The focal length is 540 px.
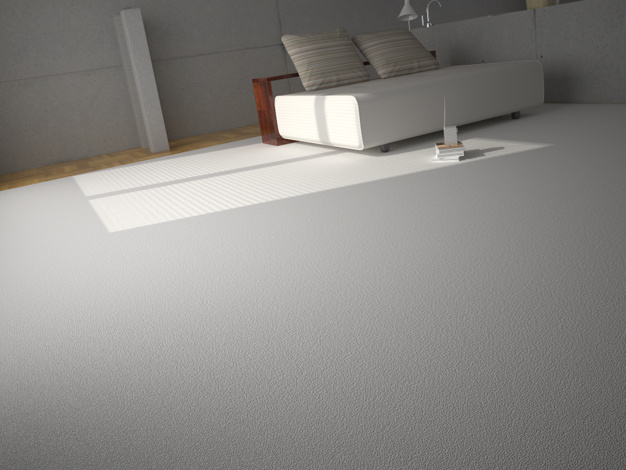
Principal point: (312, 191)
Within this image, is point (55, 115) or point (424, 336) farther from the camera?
point (55, 115)

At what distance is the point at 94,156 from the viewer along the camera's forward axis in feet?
23.1

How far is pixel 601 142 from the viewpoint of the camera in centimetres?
378

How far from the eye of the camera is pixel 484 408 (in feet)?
4.29

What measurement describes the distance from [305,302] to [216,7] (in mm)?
6470

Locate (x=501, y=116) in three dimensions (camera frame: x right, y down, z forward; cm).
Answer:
(192, -76, 550)

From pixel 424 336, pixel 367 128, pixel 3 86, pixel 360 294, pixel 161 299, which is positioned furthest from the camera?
pixel 3 86

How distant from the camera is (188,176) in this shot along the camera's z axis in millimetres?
4775

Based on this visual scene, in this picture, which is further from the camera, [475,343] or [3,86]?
[3,86]

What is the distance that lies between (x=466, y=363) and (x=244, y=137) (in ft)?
18.3

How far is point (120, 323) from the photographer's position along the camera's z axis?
6.76 feet

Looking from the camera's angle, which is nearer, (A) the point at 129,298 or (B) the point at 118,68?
(A) the point at 129,298

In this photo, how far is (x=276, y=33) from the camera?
8068mm

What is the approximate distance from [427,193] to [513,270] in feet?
3.91

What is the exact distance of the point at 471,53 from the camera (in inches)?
266

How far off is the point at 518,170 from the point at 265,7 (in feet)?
18.3

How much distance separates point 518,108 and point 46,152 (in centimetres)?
561

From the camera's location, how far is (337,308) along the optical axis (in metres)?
1.93

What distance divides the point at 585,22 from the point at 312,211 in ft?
12.8

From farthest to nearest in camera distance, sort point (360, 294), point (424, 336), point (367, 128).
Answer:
point (367, 128) > point (360, 294) > point (424, 336)

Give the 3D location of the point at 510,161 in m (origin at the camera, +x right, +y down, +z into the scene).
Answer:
(1.32, -0.20, 3.63)

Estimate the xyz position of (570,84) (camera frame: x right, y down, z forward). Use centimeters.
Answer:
(269, -112, 565)

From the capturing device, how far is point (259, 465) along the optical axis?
4.04ft
